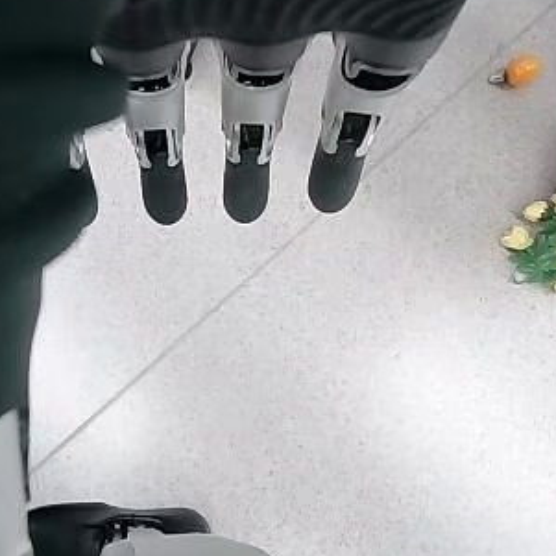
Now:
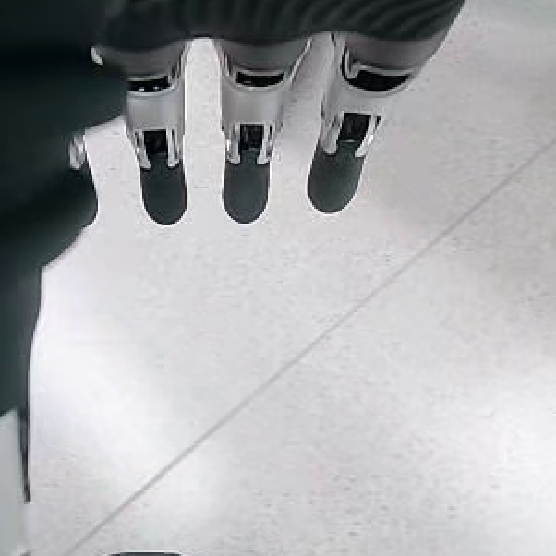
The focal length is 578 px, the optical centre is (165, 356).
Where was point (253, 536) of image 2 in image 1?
[177, 480]
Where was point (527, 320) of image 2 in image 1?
[431, 265]
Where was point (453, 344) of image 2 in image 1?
[364, 289]
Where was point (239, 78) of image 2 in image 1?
on the gripper
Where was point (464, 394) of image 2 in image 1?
[374, 336]
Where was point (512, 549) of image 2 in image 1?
[415, 479]
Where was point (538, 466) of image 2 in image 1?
[439, 401]
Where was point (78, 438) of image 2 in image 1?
out of view
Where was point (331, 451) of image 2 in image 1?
[251, 395]
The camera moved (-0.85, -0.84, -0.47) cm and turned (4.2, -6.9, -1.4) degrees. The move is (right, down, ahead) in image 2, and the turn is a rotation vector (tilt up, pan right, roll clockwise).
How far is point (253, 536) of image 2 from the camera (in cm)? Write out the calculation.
In image 1: (177, 480)
Lens distortion: small
Without the rotation = (177, 480) rotated by (-4.2, 6.9, 1.4) degrees = (244, 528)
Disparity in x = 244 - 253 = -9 px, too small to triangulate
Estimated depth ≈ 54.8 cm
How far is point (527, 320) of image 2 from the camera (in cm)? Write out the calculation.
In image 1: (431, 265)
Lens distortion: small
Without the rotation = (431, 265) rotated by (-4.2, 6.9, 1.4) degrees = (520, 311)
Disparity in y = 311 - 320 = -9 px, too small to triangulate
Estimated depth ≈ 57.4 cm
